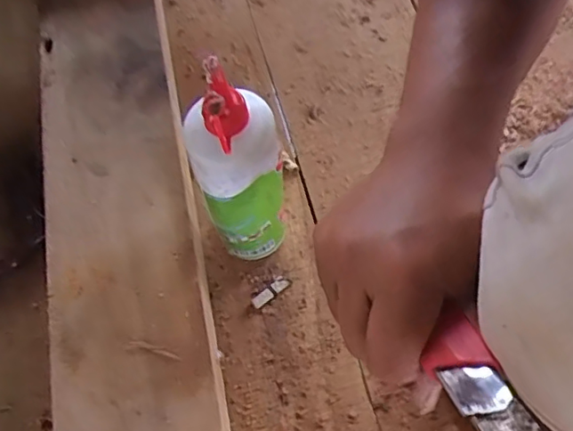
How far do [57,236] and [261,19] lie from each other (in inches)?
14.14

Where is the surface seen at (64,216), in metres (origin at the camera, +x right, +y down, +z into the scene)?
(-0.187, 0.001, 0.480)

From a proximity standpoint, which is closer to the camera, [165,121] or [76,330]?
[76,330]

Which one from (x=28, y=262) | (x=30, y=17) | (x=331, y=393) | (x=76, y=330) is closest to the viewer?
(x=76, y=330)

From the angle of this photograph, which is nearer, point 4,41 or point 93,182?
point 93,182

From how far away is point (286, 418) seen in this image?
0.486 metres

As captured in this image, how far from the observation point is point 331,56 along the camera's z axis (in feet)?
2.121

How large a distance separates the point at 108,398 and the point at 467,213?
30.3 centimetres

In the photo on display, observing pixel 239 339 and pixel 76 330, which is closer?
pixel 76 330

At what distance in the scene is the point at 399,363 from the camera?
0.768ft

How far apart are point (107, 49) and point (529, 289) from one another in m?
0.502

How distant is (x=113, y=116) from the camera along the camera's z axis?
534mm

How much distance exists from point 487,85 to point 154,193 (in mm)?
303

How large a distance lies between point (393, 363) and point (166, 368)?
0.789 feet

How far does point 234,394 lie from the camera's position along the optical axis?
498 mm

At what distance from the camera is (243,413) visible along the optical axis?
489mm

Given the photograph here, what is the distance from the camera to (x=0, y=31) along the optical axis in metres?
0.684

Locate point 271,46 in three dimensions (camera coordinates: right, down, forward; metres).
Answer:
(-0.017, -0.196, 0.662)

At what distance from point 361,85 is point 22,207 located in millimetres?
382

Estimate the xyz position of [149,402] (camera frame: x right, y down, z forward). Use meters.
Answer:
(-0.100, 0.137, 0.418)

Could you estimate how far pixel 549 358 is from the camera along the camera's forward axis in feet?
0.563

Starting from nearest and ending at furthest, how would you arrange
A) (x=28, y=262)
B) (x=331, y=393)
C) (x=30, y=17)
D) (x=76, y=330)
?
(x=76, y=330) → (x=331, y=393) → (x=28, y=262) → (x=30, y=17)

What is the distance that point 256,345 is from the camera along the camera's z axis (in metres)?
0.514
